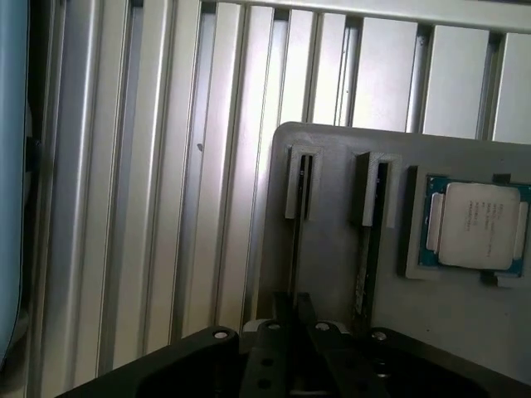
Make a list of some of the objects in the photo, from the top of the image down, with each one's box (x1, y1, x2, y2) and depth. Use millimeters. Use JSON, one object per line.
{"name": "gray plastic tray", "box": [258, 124, 531, 384], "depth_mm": 175}
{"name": "CPU processor chip", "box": [439, 182, 520, 269], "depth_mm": 161}

